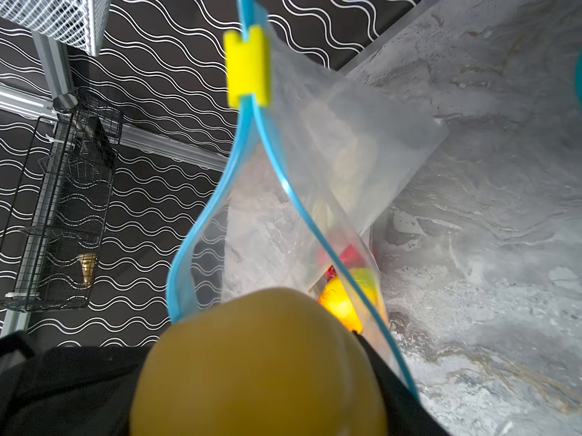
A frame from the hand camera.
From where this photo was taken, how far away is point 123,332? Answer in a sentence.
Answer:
Seen from the camera, point 123,332 lies at a depth of 508 millimetres.
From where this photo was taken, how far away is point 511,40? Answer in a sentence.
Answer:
Seen from the camera, point 511,40 lies at a depth of 225 millimetres.
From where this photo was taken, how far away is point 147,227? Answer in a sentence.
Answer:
Seen from the camera, point 147,227 lies at a depth of 573 millimetres.
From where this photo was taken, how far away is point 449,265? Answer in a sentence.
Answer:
Seen from the camera, point 449,265 lies at a depth of 237 millimetres.
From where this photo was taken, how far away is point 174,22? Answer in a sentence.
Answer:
Seen from the camera, point 174,22 lies at a depth of 335 millimetres.
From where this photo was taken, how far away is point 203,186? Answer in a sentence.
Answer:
Seen from the camera, point 203,186 lies at a depth of 682 millimetres.
